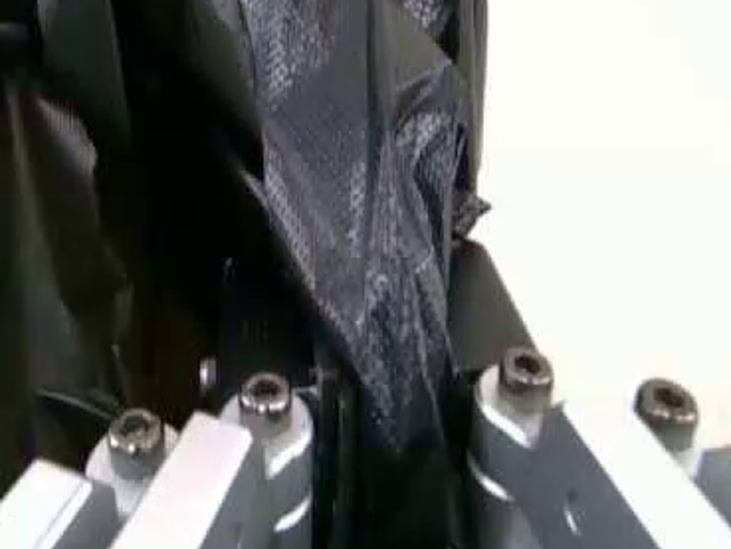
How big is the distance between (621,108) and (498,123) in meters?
0.077

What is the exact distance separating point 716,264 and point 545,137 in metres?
0.146

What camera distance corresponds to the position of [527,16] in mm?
414

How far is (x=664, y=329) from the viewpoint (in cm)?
51.1

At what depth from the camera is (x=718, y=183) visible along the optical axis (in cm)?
46.6

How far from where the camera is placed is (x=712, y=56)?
1.415 ft

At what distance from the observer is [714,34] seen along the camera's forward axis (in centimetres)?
42.6

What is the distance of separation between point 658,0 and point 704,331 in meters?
0.195

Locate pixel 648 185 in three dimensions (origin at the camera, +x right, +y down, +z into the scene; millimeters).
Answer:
(188, -46, 465)

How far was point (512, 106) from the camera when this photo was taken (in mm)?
437

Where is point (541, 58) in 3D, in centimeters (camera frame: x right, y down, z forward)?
(11.0, -10.3, 42.6)

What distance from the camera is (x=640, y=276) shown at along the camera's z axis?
49.2 cm

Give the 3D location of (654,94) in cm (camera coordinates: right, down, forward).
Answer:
(18.2, -8.7, 43.9)

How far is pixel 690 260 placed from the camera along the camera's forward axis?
48.9 cm

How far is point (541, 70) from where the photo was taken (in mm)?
428
